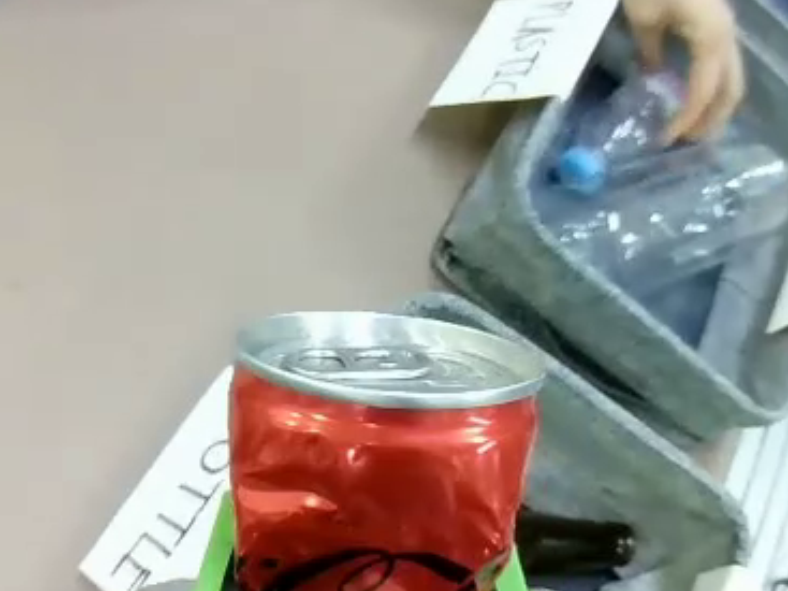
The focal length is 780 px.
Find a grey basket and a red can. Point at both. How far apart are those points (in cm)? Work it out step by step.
Grey basket: at (520, 252), depth ≈ 40.6 cm
Red can: at (381, 428), depth ≈ 11.4 cm
Gap in the image plane ≈ 12.5 cm
Depth gap = 40.6 − 11.4 = 29.2 cm
Straight-line distance = √(gap in the image plane² + depth gap²) = √(12.5² + 29.2²) = 31.8 cm
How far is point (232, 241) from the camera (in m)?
0.453
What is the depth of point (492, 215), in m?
0.406
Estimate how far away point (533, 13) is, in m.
0.482
